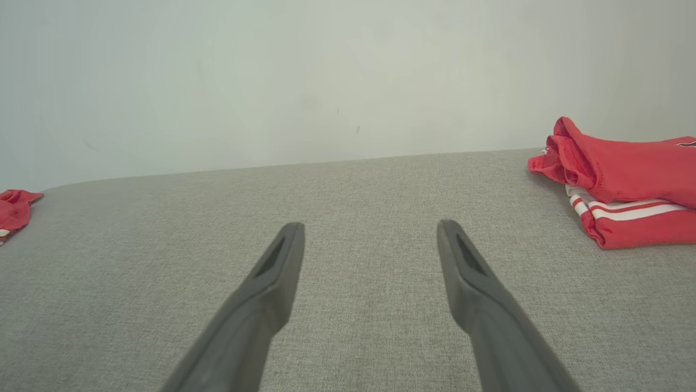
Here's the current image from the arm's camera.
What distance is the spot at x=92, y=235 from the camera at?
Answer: About 37.9 centimeters from the camera.
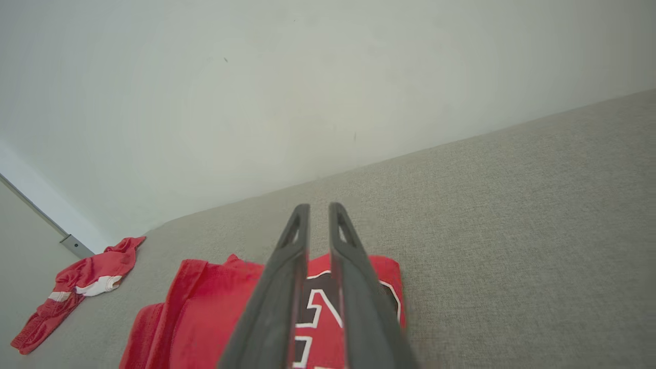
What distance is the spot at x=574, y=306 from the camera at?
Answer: About 13.9 centimeters from the camera.
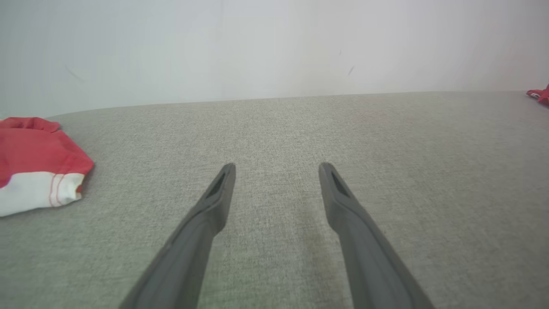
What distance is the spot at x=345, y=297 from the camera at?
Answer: About 9.8 centimeters from the camera.
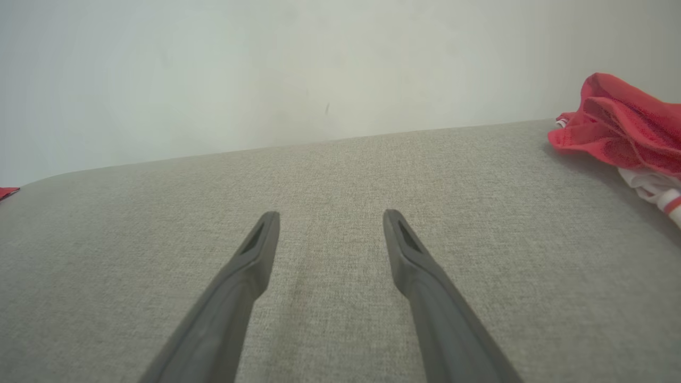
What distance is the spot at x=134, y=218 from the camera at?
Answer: About 21.2 centimeters from the camera.
